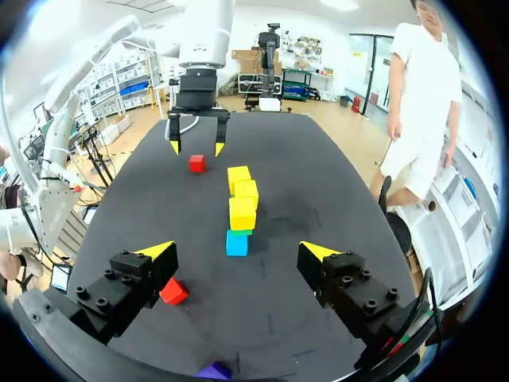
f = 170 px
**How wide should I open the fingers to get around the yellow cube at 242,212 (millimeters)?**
~29 mm

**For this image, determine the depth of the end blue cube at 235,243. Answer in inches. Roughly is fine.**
~9 in

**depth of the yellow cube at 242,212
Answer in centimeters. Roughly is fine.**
~19 cm

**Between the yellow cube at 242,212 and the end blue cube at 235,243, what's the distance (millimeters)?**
~62 mm

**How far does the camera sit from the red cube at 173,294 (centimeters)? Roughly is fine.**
~17 cm

